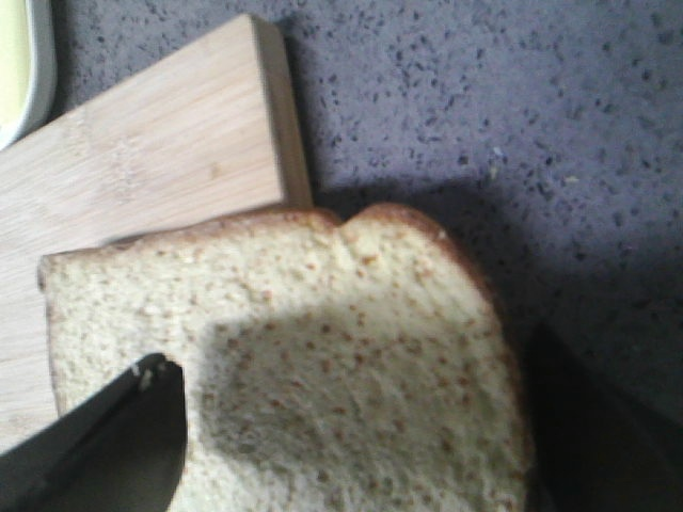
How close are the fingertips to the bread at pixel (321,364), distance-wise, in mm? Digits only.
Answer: 9
